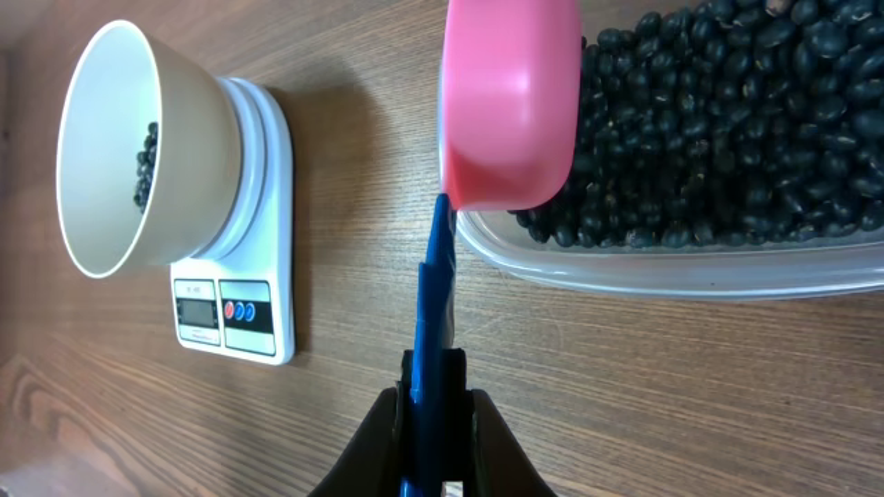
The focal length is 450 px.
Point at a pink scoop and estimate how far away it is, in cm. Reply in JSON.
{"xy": [511, 57], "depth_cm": 11.6}
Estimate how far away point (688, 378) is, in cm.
18.8
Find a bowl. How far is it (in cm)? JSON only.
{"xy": [140, 84], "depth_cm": 33.7}
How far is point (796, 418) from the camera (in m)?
0.167
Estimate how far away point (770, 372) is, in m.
0.172
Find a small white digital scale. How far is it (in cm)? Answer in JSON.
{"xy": [231, 282], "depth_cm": 34.2}
